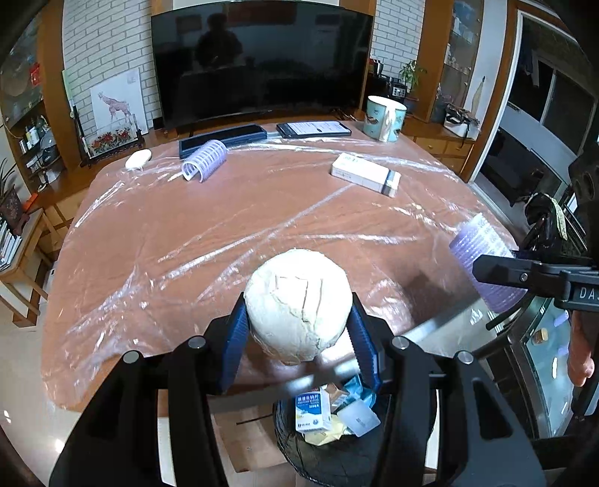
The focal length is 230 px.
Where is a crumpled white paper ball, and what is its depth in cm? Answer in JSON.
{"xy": [297, 305], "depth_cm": 9.9}
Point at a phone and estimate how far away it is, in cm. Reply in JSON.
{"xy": [314, 129], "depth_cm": 41.3}
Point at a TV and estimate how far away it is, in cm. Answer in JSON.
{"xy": [262, 60], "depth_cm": 93.1}
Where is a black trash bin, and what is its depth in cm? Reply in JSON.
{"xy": [329, 441], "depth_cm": 29.7}
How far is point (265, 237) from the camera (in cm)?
23.6
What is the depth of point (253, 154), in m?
0.35
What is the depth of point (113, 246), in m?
0.21
